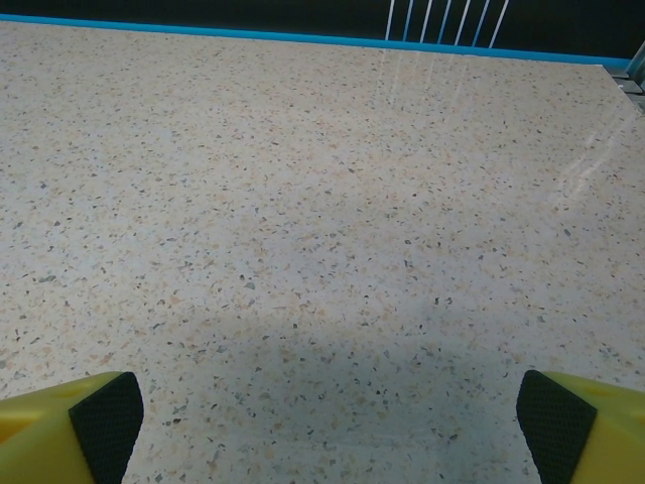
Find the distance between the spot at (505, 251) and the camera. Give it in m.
It's roughly 0.224 m from the lens.
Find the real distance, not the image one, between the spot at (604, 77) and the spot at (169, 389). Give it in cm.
~44.5 cm
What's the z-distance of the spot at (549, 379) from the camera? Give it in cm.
About 8.1 cm from the camera.
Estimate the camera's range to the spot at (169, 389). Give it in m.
About 0.165 m from the camera.
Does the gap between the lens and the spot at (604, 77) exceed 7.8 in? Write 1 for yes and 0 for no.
1
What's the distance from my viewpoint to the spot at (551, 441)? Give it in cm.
I'd say 8.0 cm.
